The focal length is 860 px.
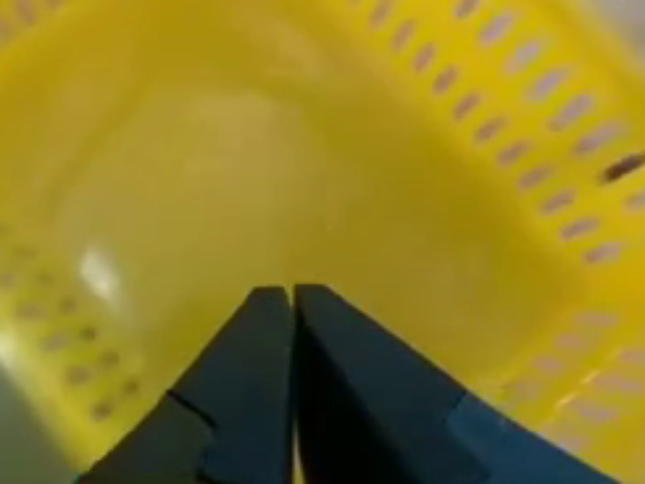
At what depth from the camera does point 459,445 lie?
68 millimetres

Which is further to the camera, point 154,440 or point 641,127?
point 641,127

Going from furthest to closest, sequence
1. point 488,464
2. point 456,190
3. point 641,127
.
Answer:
1. point 456,190
2. point 641,127
3. point 488,464

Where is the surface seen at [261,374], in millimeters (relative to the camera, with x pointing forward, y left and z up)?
(80, 6, -12)

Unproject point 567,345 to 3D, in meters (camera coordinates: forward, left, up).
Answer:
(0.194, -0.052, -0.022)

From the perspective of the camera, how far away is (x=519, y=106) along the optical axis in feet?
0.600

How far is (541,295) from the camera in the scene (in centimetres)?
20.4

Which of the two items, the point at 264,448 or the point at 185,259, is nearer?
the point at 264,448

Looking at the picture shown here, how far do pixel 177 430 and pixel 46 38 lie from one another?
148 millimetres

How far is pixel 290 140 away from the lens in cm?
20.2

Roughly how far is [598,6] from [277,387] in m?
0.223

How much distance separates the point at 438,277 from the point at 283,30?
0.069 m

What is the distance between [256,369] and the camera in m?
0.081

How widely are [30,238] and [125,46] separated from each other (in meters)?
0.051

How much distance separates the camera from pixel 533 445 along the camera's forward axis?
69mm

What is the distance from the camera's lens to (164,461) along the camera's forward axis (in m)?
0.063

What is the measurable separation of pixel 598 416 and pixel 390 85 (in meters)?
0.088

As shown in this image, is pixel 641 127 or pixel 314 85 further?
pixel 314 85

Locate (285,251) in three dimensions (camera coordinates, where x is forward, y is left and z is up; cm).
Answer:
(19.9, 0.9, -0.2)

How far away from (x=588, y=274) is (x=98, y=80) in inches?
4.73

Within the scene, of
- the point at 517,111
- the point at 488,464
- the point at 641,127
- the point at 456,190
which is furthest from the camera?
the point at 456,190

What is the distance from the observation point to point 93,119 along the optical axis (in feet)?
0.631

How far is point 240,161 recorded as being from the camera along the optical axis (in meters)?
0.199
